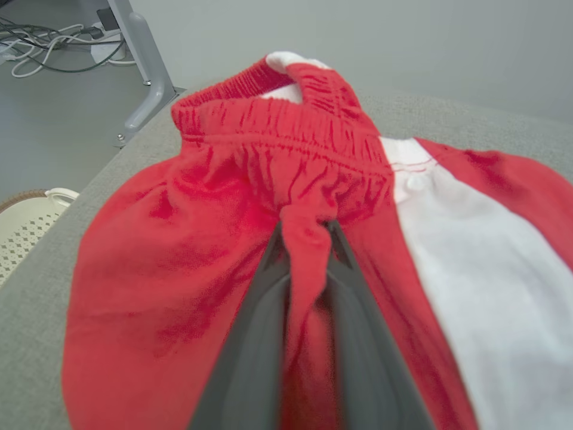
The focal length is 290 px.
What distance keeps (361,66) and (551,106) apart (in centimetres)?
31.6

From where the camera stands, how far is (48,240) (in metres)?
0.179

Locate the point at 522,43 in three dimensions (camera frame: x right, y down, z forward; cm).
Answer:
(33.6, -24.5, 36.6)

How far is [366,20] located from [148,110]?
518 mm

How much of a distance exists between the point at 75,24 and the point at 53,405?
1336 millimetres

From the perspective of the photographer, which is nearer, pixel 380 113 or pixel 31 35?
pixel 380 113

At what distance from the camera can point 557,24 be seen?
33.1cm

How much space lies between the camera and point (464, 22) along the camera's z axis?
0.378 m

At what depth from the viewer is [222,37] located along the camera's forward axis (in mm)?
558

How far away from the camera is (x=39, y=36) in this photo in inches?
39.66

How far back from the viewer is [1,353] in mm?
140

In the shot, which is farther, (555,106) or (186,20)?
(186,20)

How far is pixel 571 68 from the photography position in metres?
0.362

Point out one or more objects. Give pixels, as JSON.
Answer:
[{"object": "grey table leg", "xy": [139, 66]}, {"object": "elastic waistband", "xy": [268, 120]}]

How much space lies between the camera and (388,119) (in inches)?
8.12

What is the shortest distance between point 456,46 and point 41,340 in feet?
1.815

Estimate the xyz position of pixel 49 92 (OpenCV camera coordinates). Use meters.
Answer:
(-0.684, -0.355, 0.873)

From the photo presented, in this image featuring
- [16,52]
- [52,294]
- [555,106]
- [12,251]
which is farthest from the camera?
[16,52]
